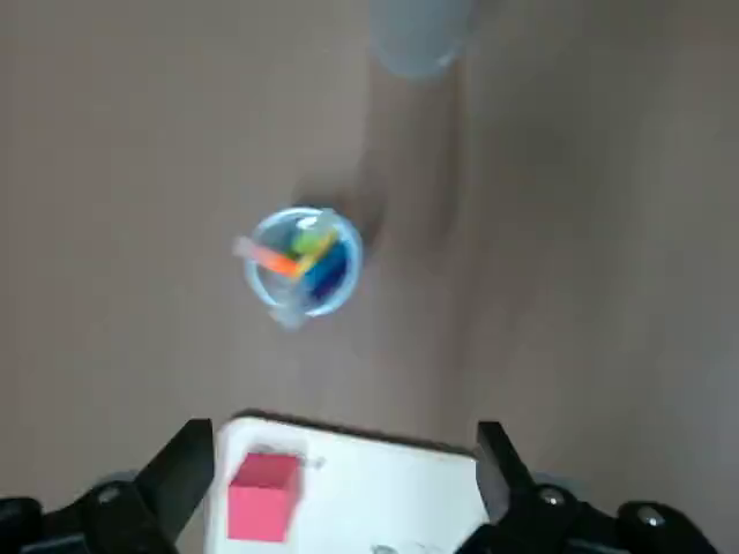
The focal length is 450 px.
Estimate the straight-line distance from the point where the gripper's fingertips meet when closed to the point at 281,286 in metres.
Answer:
0.22

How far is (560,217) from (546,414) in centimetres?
20.8

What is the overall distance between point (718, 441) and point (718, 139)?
311 millimetres

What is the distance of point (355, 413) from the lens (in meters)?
0.49

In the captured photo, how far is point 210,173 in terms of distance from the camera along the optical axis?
449 millimetres

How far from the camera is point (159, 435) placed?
1.644 ft

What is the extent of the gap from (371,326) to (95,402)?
32.3 cm

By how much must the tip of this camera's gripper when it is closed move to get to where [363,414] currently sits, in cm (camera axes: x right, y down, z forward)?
(-0.1, 9.2, 33.0)

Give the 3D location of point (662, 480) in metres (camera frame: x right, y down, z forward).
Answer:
(0.315, 0.214, 0.481)

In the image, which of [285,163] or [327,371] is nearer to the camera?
[285,163]

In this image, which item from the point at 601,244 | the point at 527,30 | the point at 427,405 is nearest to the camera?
the point at 527,30

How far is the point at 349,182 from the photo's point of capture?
44.4 cm

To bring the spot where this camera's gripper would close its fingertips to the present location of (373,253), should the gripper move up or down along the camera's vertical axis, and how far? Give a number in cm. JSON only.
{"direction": "up", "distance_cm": 8.1}

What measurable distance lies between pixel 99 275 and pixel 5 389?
0.18 meters

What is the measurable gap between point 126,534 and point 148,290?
1.449ft

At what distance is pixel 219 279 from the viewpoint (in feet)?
1.53

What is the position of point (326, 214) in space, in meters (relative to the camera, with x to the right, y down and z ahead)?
(-0.035, -0.054, 0.351)

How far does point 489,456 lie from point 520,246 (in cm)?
35.6

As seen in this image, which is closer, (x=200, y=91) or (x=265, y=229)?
(x=265, y=229)

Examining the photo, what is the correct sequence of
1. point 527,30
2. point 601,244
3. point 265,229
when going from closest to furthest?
point 265,229 < point 527,30 < point 601,244

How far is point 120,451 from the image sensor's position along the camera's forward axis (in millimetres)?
507

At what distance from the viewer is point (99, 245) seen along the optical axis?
467 mm

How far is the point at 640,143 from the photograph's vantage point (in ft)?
1.39

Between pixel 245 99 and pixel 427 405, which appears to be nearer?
pixel 245 99

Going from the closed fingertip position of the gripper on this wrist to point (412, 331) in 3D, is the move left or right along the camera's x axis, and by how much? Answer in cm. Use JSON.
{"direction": "right", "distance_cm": 5.1}

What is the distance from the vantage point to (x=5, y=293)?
1.575ft

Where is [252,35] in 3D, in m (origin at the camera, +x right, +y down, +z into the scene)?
(-0.114, -0.238, 0.425)
